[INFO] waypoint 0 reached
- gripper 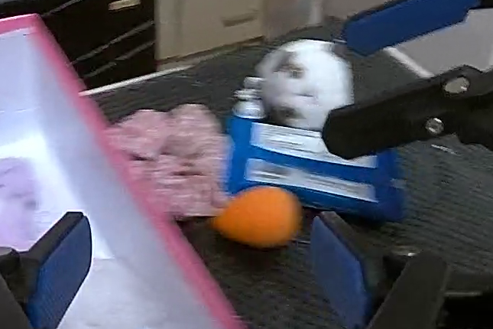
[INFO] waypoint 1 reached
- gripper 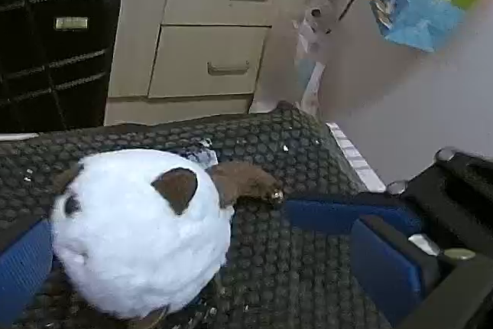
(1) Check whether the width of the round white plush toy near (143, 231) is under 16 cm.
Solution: yes
